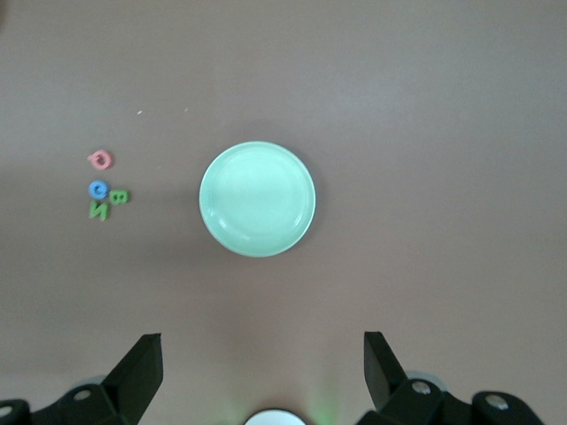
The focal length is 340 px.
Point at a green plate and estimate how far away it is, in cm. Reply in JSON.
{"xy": [257, 194], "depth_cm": 60.5}
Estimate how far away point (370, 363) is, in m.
0.141
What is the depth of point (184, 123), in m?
0.587
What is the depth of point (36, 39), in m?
0.568
